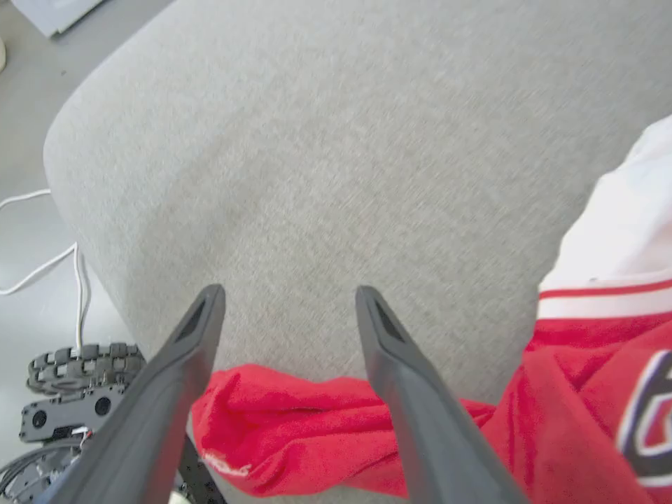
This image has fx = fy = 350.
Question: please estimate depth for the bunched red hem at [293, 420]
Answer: 0.174 meters or so.

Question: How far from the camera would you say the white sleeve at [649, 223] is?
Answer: I'd say 0.159 meters.

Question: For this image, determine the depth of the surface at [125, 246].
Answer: It's roughly 0.265 meters from the lens.

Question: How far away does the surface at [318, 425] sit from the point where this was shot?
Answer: That's 0.168 meters.

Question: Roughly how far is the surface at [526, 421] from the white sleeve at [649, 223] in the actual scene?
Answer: Straight line: 0.099 meters.

